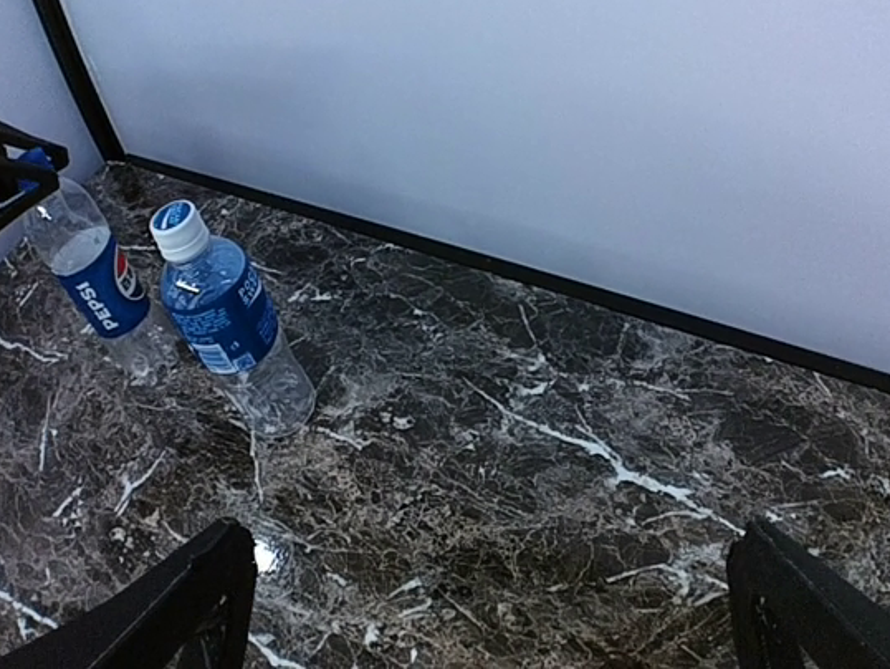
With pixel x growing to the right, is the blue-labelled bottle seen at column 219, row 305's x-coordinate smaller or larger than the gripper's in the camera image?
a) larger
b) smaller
b
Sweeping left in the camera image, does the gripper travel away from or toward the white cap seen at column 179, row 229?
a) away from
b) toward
b
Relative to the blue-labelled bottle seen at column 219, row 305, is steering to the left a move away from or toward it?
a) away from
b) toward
b
